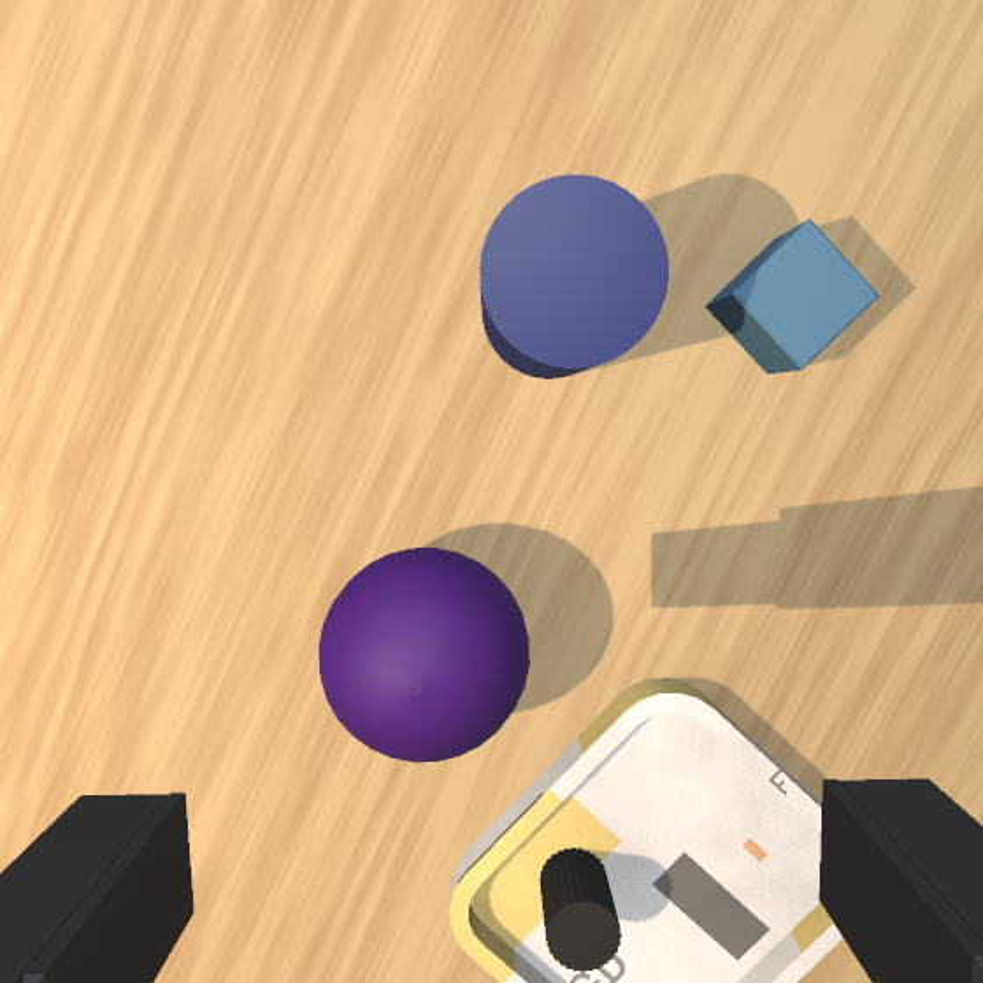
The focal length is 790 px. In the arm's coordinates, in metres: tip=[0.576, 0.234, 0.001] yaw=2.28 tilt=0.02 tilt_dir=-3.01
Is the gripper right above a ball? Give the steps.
Ball: pixel (423, 655)
Spot straight below the gripper: (496, 642)
Gap right in the picture ≈ -0.018 m
Gap up in the picture ≈ -0.001 m
Picture right, in the arm's axes = (cos(yaw), sin(yaw)) = (cos(2.28), sin(2.28)) = (-0.651, 0.759)
Picture up, in the arm's axes = (-sin(yaw), cos(yaw)) = (-0.759, -0.651)
Move = gap right × picture right + gap up × picture up = -0.018 × (-0.651, 0.759) + (-0.001) × (-0.759, -0.651) = (0.012, -0.013) m
Target = tip + move = (0.576, 0.234) + (0.012, -0.013) = (0.588, 0.221) m
Distance to move = √(0.012² + (-0.013)²) = 0.018 m
Lined up (within 0.02 m)? 0.018 < 0.02, so yes
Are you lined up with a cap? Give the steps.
Cap: pixel (578, 910)
Spot straight below the gripper: (496, 642)
Gap right in the picture ≈ 0.021 m
Gap up in the picture ≈ -0.083 m
Picture right, in the arm's axes = (cos(yaw), sin(yaw)) = (cos(2.28), sin(2.28)) = (-0.651, 0.759)
Picture up, in the arm's axes = (-sin(yaw), cos(yaw)) = (-0.759, -0.651)
Move = gap right × picture right + gap up × picture up = 0.021 × (-0.651, 0.759) + (-0.083) × (-0.759, -0.651) = (0.049, 0.070) m
Target = tip + move = (0.576, 0.234) + (0.049, 0.070) = (0.625, 0.304) m
Distance to move = √(0.049² + 0.070²) = 0.085 m
Lined up (within 0.02 m)? 0.085 ≥ 0.02, so no
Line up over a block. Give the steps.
Block: pixel (792, 301)
Spot straight below the gripper: (496, 642)
Gap right in the picture ≈ 0.079 m
Gap up in the picture ≈ 0.083 m
Picture right, in the arm's axes = (cos(yaw), sin(yaw)) = (cos(2.28), sin(2.28)) = (-0.651, 0.759)
Picture up, in the arm's axes = (-sin(yaw), cos(yaw)) = (-0.759, -0.651)
Move = gap right × picture right + gap up × picture up = 0.079 × (-0.651, 0.759) + 0.083 × (-0.759, -0.651) = (-0.114, 0.006) m
Target = tip + move = (0.576, 0.234) + (-0.114, 0.006) = (0.462, 0.240) m
Distance to move = √((-0.114)² + 0.006²) = 0.114 m
Lined up already (within 0.02 m)? 0.114 ≥ 0.02, so no
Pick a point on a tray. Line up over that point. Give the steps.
Tray: pixel (662, 848)
Spot straight below the gripper: (496, 642)
Gap right in the picture ≈ 0.050 m
Gap up in the picture ≈ -0.081 m
Picture right, in the arm's axes = (cos(yaw), sin(yaw)) = (cos(2.28), sin(2.28)) = (-0.651, 0.759)
Picture up, in the arm's axes = (-sin(yaw), cos(yaw)) = (-0.759, -0.651)
Move = gap right × picture right + gap up × picture up = 0.050 × (-0.651, 0.759) + (-0.081) × (-0.759, -0.651) = (0.029, 0.091) m
Target = tip + move = (0.576, 0.234) + (0.029, 0.091) = (0.605, 0.325) m
Distance to move = √(0.029² + 0.091²) = 0.096 m
Lined up already (within 0.02 m)? 0.096 ≥ 0.02, so no
